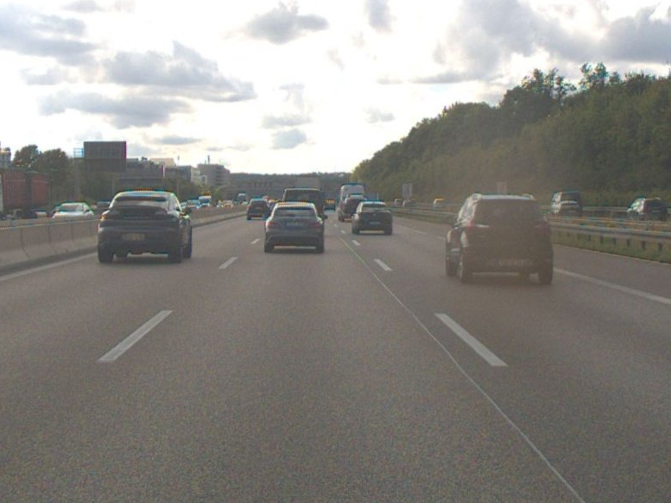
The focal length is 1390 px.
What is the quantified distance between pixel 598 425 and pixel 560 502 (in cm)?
249

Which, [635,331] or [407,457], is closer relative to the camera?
[407,457]

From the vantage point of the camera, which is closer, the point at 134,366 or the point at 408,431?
the point at 408,431

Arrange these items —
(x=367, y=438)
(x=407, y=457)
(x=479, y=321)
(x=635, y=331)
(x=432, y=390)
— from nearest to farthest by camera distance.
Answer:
(x=407, y=457) < (x=367, y=438) < (x=432, y=390) < (x=635, y=331) < (x=479, y=321)

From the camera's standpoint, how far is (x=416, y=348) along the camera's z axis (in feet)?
47.4

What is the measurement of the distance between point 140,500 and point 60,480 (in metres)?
0.71

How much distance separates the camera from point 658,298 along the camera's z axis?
869 inches

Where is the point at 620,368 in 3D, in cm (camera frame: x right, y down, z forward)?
(265, 104, 1298)

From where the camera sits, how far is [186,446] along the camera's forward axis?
28.6 feet

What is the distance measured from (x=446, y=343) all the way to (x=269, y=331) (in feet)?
7.50

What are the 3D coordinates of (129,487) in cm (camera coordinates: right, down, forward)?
(-110, 119, 748)

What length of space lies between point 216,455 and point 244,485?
0.88 metres

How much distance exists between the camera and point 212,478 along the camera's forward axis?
25.6ft

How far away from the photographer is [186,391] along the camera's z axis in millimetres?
11231

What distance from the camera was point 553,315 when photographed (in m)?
18.7

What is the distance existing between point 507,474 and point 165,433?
246cm

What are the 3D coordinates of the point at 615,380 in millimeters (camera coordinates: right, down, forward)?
(2379, 1039, 11902)

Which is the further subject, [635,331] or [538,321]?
[538,321]

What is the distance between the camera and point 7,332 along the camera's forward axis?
52.6 ft

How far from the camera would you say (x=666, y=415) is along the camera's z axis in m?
10.1

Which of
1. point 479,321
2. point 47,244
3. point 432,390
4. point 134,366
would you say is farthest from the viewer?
point 47,244

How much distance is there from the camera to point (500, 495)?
737 centimetres

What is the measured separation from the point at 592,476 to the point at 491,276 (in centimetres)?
2023
